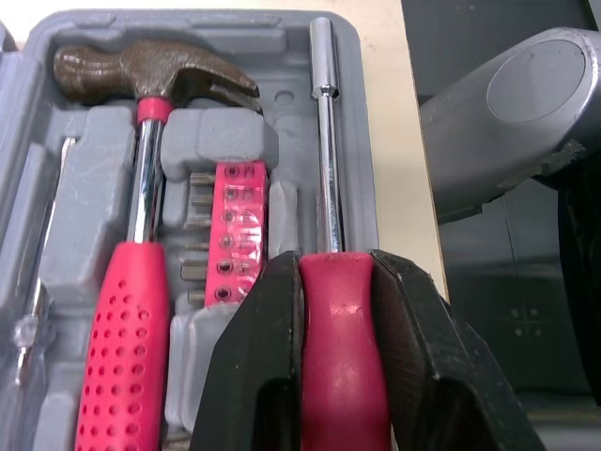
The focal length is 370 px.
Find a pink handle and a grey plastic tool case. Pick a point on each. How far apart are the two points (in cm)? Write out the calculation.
Pink handle: at (122, 395), depth ~ 9.5 cm
Grey plastic tool case: at (266, 42), depth ~ 13.9 cm
Gap in the image plane ~ 11.8 cm
Depth gap = 13.9 - 9.5 = 4.4 cm
Total distance = sqrt(gap in the image plane**2 + depth gap**2) = sqrt(11.8**2 + 4.4**2) = 12.6 cm
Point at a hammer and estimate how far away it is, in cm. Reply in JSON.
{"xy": [161, 74], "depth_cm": 12.9}
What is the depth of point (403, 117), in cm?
14.5
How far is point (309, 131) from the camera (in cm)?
13.3
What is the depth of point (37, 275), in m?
0.11
